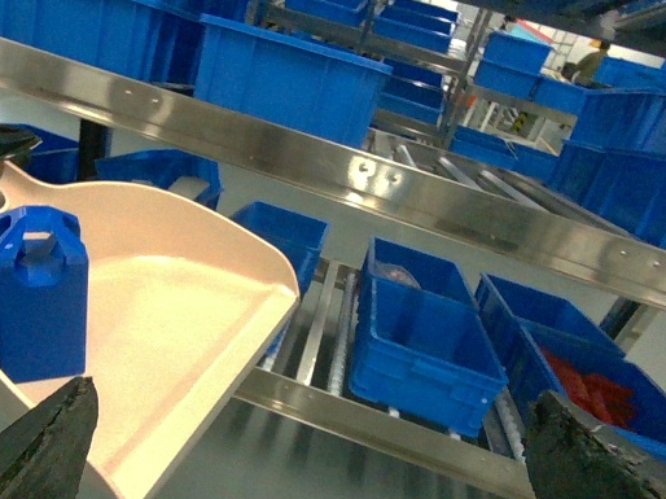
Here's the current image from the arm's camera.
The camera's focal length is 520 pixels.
Is the tray within a radius of 20 cm around the gripper fingertips? True or false?

false

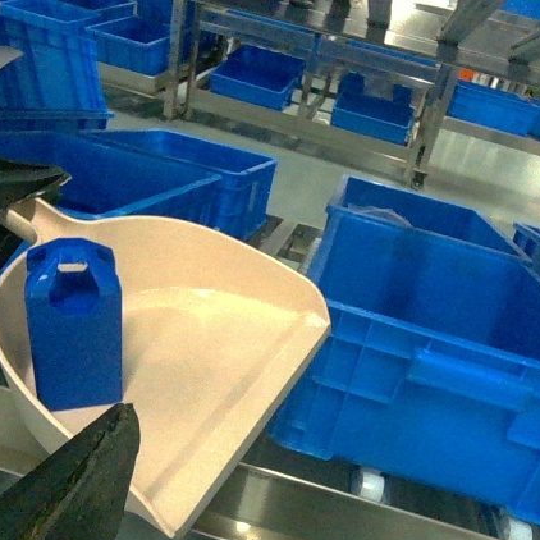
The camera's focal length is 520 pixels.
Is the crates at (449, 347) within a radius of 30 cm around the gripper fingertips? True or false?

false

